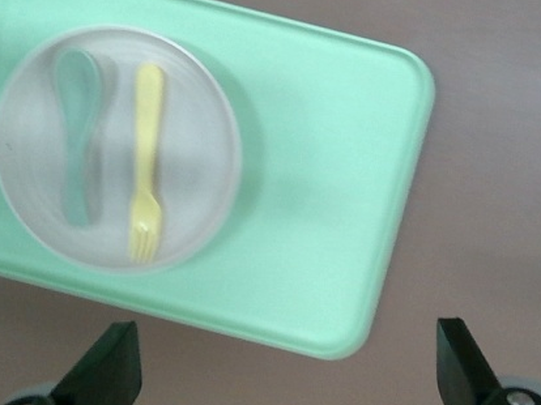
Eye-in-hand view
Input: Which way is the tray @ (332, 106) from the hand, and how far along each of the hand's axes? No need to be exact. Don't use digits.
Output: right by two centimetres, up by six centimetres, forward by twenty-six centimetres
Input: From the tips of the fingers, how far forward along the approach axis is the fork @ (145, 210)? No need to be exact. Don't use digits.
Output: twenty-six centimetres
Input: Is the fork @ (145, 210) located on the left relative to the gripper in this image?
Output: yes
